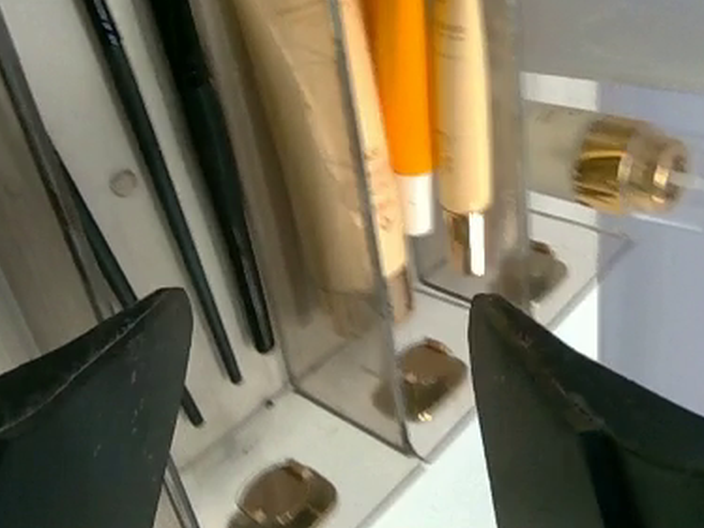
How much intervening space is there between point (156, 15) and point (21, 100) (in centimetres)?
8.0

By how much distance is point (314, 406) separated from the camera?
0.282m

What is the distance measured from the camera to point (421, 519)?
402mm

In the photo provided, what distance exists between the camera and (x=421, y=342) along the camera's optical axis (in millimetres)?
304

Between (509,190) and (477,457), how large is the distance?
0.217m

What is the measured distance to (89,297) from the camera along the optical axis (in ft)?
0.524

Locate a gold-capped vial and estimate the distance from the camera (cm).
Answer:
[631,164], 26.1 cm

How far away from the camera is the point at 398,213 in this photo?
263 mm

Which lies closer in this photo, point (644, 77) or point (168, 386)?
point (168, 386)

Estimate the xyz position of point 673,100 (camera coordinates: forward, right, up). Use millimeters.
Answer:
(433, 193, 98)

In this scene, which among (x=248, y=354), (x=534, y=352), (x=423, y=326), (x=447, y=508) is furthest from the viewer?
(x=447, y=508)

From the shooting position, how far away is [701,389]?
528mm

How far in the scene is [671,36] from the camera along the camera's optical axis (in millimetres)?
226

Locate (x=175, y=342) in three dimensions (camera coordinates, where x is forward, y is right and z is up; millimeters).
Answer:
(141, -34, -15)

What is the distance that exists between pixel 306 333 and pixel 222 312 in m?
0.038

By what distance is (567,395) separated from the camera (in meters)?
0.091

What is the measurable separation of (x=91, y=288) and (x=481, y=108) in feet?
0.473

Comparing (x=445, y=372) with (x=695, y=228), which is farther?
(x=445, y=372)
